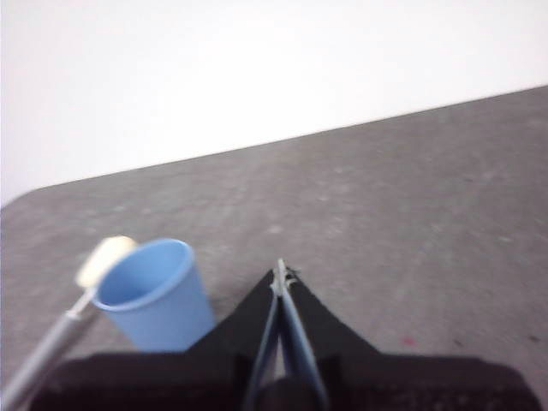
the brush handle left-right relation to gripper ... left
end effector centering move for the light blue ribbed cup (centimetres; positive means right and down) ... -8.3, +11.7
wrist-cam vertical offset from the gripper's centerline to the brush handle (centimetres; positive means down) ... +22.4
